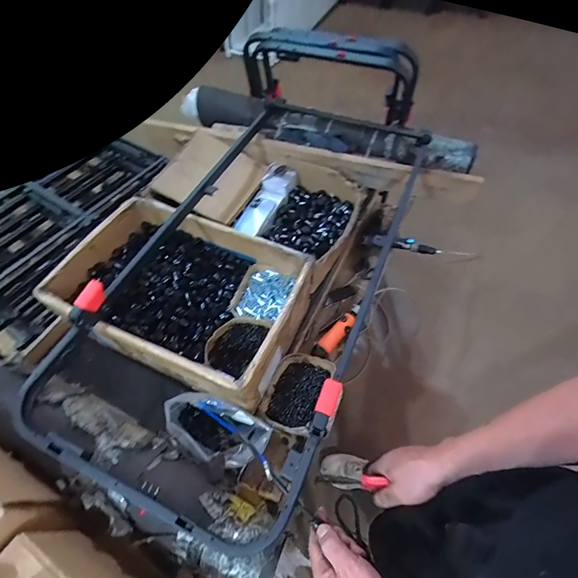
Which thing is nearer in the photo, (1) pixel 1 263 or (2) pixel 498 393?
(2) pixel 498 393

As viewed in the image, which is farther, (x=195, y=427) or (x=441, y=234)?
(x=441, y=234)

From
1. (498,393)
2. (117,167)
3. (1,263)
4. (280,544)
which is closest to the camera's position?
(280,544)

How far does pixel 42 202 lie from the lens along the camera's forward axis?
167.3 centimetres

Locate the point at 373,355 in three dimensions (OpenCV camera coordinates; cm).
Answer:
(39.8, 31.5, 163.2)

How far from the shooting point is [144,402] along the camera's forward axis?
84.9 centimetres

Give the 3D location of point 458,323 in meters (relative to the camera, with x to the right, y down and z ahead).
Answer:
(0.869, 0.175, 1.767)

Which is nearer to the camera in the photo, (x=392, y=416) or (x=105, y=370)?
(x=105, y=370)

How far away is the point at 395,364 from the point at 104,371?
125.8 centimetres

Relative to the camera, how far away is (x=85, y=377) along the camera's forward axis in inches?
32.98

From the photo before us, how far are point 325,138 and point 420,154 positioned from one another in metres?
0.277

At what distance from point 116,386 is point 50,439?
31.4 centimetres

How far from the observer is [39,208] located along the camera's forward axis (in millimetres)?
1732

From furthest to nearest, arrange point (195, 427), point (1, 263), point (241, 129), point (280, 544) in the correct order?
point (1, 263)
point (241, 129)
point (195, 427)
point (280, 544)

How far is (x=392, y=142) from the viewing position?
1038 millimetres

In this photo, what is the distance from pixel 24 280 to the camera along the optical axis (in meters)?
1.510

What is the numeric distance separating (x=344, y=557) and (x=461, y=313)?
1522mm

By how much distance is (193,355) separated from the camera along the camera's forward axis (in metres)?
0.824

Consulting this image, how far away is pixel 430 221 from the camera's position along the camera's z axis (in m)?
1.212

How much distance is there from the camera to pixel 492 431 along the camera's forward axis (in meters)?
0.460

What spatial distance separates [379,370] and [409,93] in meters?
1.145

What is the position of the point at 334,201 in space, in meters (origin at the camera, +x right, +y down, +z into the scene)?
(0.142, -0.275, 1.085)

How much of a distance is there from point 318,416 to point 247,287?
0.445 m
